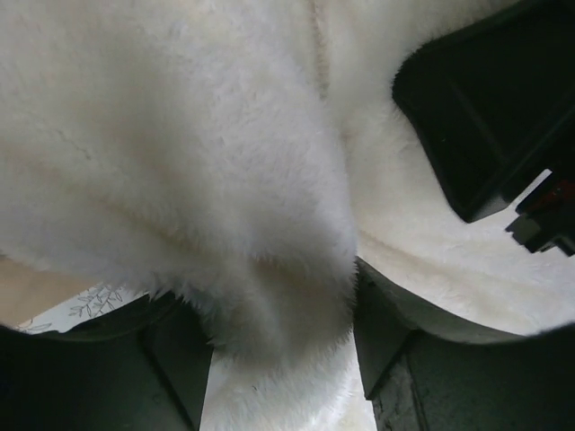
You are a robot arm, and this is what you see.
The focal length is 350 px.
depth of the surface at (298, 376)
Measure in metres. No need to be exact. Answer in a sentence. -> The z-distance from the camera to the surface at (298, 376) is 0.12 m.
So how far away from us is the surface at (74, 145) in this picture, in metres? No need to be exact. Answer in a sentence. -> The surface at (74, 145) lies at roughly 0.10 m from the camera.
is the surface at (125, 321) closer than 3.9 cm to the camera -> no
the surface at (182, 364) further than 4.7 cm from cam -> yes
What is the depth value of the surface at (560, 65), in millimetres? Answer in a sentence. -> From the viewpoint of this photo, the surface at (560, 65) is 90 mm away.
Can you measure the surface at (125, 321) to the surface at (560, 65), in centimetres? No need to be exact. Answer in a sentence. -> The estimated distance from the surface at (560, 65) to the surface at (125, 321) is 12 cm.
